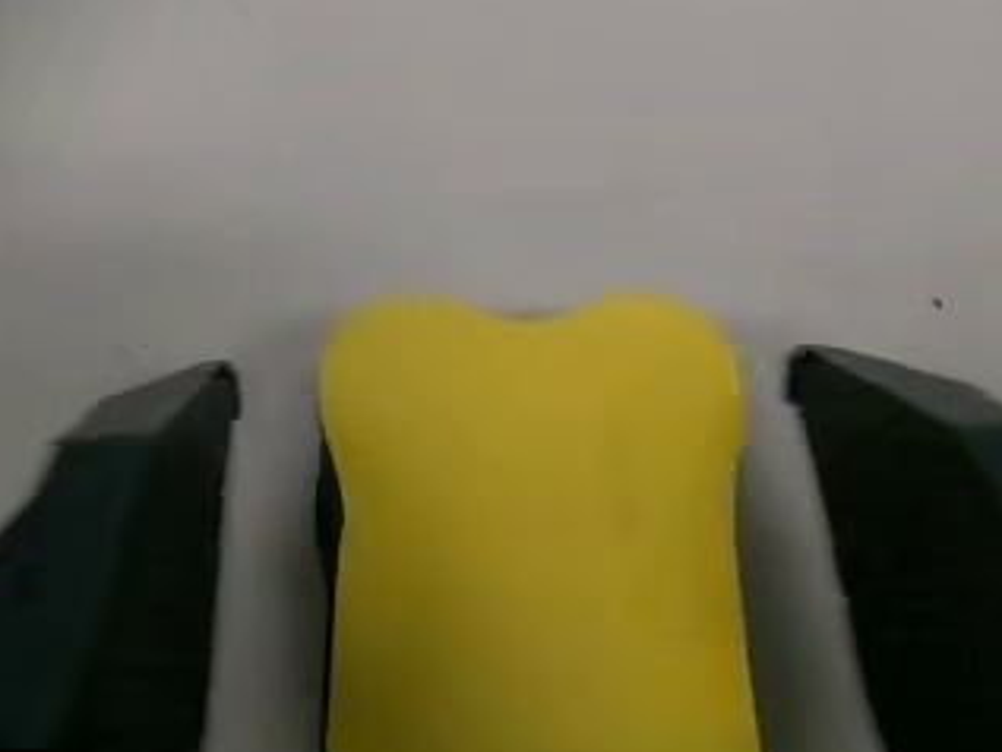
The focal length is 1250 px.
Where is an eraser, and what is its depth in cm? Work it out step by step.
Position in the image: (535, 646)
Edge pixels: (330, 674), (750, 674)
Span in the image = 750 − 330 = 420 px
Physical span ≈ 3.0 cm
Distance from the camera = focal length × physical span ÷ span in the image = 1250 × 3.0 ÷ 420 = 8.9 cm
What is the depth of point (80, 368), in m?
0.114
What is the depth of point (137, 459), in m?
0.078
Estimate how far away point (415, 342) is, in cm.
10.3
